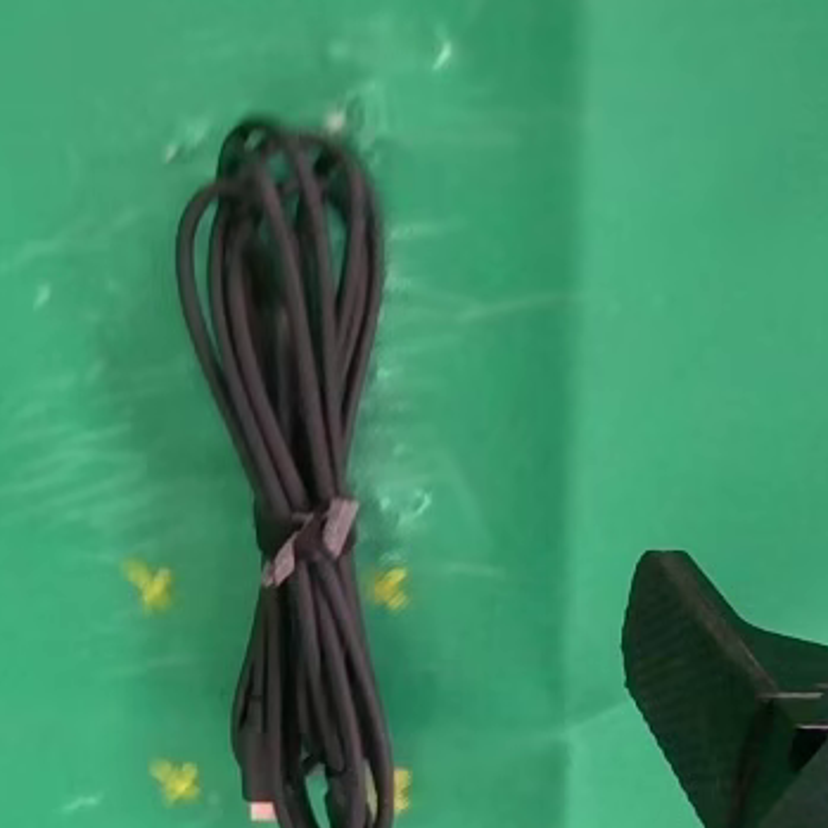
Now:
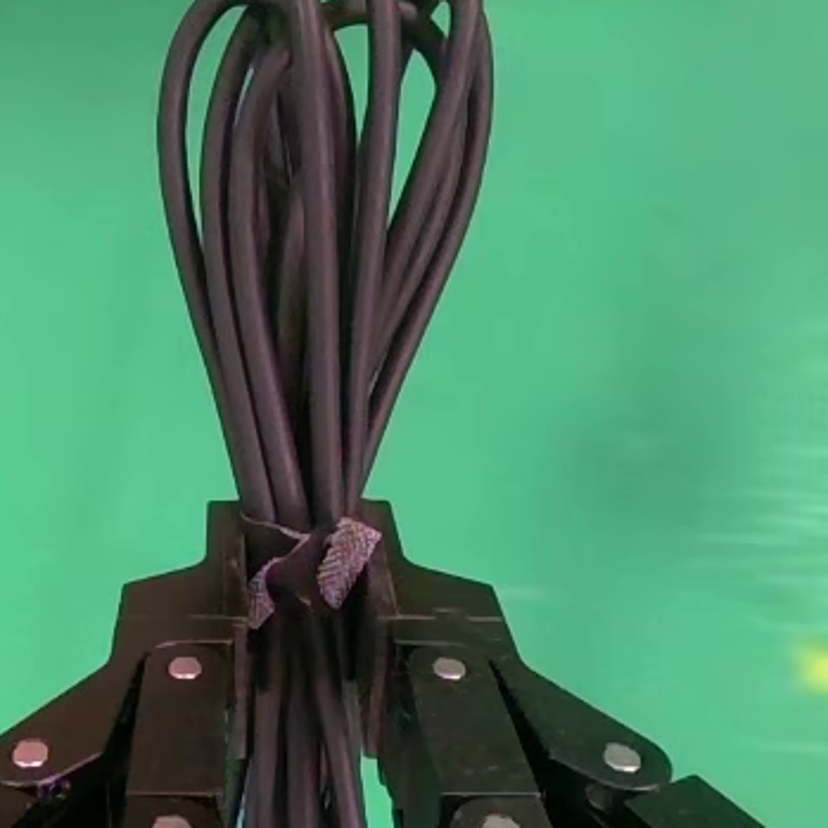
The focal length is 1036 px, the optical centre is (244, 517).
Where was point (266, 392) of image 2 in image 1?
moved
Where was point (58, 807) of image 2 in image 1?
on the gripper
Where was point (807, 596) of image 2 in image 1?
[101, 540]
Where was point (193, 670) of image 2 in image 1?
on the gripper
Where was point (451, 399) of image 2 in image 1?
out of view
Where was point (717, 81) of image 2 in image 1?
out of view
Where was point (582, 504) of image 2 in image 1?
out of view
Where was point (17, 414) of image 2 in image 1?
out of view
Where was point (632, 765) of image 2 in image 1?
on the gripper
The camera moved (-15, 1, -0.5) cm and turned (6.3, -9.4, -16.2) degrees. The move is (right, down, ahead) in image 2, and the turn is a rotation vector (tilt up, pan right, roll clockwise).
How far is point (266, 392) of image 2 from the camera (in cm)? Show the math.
Same point in image 1: it moved, so can't triangulate
Depth by eye ≈ 14.9 cm
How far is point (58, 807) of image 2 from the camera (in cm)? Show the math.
Same point in image 1: it moves with the camera, so can't triangulate
Depth by eye ≈ 10.4 cm
